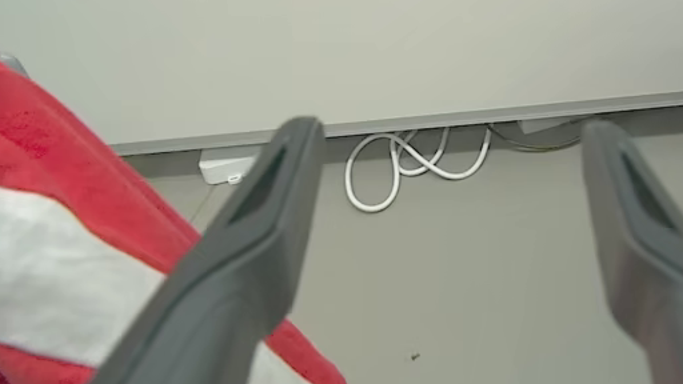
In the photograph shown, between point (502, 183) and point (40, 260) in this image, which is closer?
point (40, 260)

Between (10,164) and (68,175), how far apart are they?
0.015 m

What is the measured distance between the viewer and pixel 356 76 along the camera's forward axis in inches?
31.98

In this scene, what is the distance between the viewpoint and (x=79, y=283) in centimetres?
16.4

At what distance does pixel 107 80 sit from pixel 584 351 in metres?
0.683

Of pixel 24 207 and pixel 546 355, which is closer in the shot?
pixel 24 207

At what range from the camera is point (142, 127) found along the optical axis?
0.953 metres

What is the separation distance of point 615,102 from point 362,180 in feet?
1.141

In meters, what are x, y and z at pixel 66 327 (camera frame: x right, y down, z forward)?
(-0.061, 0.030, 0.163)

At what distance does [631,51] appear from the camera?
697 mm

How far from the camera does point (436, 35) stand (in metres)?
0.745

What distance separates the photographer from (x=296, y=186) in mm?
94

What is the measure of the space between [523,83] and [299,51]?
277 mm

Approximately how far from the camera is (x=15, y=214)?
0.538 feet

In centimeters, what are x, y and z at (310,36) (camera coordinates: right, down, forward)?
(-3.9, -18.7, 78.7)

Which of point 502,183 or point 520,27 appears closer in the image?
point 520,27

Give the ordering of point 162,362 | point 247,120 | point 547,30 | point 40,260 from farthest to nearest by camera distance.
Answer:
point 247,120 → point 547,30 → point 40,260 → point 162,362

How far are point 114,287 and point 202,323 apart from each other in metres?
0.098

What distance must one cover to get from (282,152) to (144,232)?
102mm

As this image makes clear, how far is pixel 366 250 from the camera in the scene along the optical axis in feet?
2.600

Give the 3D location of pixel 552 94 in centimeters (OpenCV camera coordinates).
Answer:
(25.5, -11.8, 76.1)

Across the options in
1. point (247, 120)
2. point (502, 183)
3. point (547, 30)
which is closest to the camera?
point (547, 30)

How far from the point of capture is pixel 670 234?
0.249 feet
